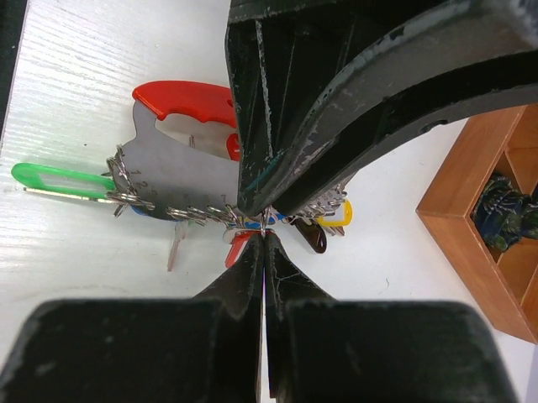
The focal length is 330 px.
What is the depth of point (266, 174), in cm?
12.5
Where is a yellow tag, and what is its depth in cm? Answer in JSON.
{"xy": [342, 217], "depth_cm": 26.8}
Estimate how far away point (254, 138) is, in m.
0.13
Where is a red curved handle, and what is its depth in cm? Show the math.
Pixel: (208, 102)
Edge pixels: (184, 114), (187, 81)
Apparent size = √((187 − 184)² + (114 − 81)²) = 33 px
Real size ≈ 1.7 cm
Depth = focal length × real size ÷ apparent size = 330 × 1.7 ÷ 33 = 17.0 cm
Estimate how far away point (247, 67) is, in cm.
12.6
